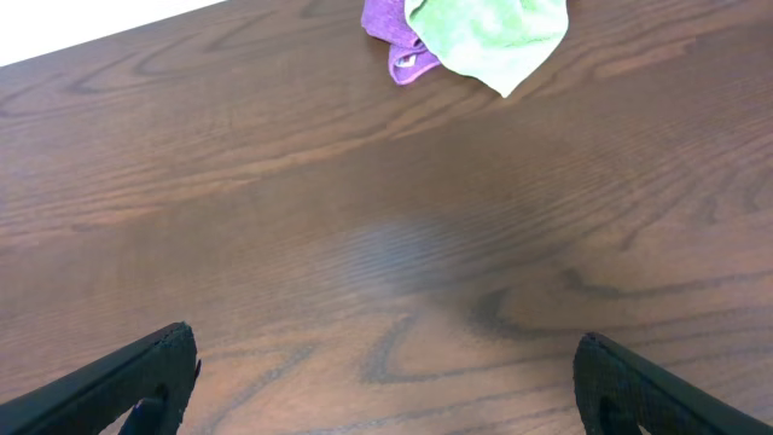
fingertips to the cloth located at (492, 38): 114 millimeters right, 71 millimeters up, 389 millimeters forward
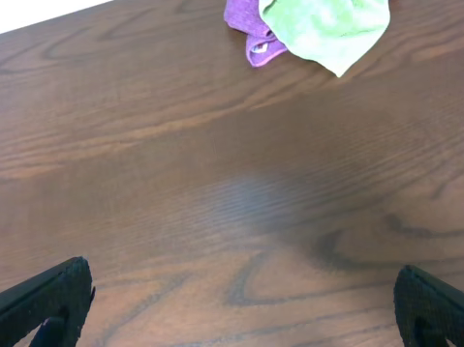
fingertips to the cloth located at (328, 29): 115 millimeters right, 71 millimeters up, 390 millimeters forward
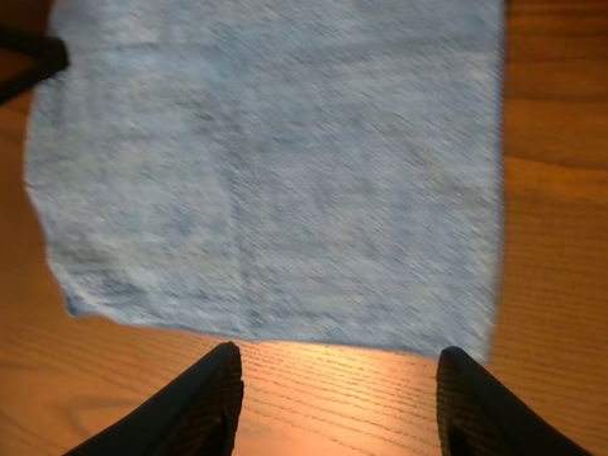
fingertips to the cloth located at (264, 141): 42 millimeters left, 19 millimeters up, 155 millimeters forward
